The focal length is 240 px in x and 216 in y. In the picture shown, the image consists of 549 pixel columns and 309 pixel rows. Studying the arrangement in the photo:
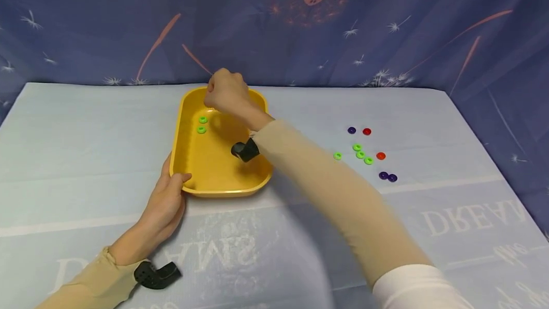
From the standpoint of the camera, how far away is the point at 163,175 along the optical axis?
1.189 ft

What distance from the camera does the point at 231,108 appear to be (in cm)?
33.1

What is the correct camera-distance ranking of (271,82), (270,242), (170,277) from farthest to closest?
(271,82) → (270,242) → (170,277)

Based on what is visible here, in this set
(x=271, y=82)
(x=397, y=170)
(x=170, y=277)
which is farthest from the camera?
(x=271, y=82)

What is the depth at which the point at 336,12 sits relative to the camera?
0.411 m

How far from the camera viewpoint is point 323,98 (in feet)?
1.932

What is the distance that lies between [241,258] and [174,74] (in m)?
0.421

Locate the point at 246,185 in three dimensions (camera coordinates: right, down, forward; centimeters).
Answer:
(-5.1, 6.3, 43.0)

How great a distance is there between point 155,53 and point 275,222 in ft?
1.316

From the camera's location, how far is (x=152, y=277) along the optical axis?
0.313 m

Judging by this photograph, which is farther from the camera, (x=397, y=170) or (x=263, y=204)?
(x=397, y=170)

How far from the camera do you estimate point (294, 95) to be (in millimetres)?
582

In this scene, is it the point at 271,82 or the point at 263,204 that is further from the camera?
the point at 271,82

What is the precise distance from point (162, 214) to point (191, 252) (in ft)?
0.314

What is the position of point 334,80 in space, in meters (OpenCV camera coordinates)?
(0.147, -0.204, 0.594)

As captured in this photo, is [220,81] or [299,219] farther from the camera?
[299,219]

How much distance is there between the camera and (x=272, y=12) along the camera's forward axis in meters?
0.381

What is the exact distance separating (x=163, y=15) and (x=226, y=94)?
18.1 cm

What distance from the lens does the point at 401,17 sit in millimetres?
449

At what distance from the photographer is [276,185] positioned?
1.472 ft

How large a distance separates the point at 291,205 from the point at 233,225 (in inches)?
4.28

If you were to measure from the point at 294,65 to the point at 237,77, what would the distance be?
0.661 ft

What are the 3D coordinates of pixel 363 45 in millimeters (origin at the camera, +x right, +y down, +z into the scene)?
(187, -256, 512)
